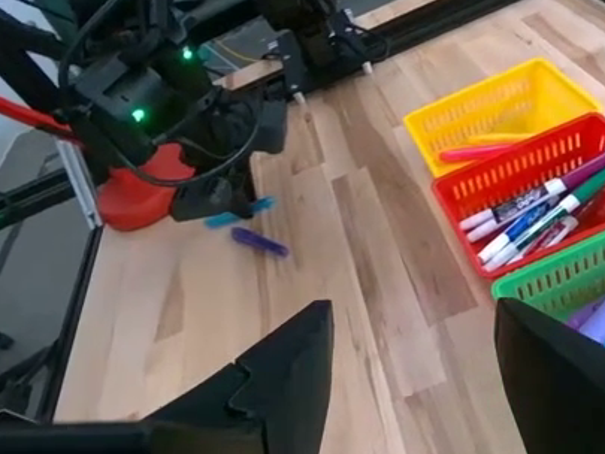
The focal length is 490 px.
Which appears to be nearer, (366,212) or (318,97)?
(366,212)

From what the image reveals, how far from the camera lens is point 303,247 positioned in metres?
0.500

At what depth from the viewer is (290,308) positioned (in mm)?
451

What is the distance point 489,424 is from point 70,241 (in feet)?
8.012

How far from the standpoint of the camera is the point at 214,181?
486mm

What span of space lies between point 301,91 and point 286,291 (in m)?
0.348

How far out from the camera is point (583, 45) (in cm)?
53.0

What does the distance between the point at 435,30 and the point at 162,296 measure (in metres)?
0.517

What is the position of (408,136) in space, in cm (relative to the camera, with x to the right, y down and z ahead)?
(12.4, -10.5, 55.1)

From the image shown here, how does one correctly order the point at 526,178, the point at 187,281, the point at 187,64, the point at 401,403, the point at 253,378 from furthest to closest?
the point at 187,281
the point at 187,64
the point at 526,178
the point at 401,403
the point at 253,378

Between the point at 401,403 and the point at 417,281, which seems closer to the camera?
the point at 401,403

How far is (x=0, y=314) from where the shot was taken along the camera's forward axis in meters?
2.275

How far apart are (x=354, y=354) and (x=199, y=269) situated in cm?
22.8

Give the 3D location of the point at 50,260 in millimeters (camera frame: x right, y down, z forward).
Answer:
(-1147, 157, 2401)

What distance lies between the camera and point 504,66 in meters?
0.566

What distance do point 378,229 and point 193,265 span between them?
0.215m

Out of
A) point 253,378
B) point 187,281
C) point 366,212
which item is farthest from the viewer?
point 187,281

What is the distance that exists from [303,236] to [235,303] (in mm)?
97

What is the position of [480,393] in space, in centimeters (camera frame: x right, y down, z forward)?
(12.4, 11.6, 32.1)

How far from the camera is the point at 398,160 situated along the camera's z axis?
53.0cm

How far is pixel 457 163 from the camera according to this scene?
1.576 feet

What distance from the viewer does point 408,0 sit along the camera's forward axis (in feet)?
2.619

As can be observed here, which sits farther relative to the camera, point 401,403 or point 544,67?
point 544,67
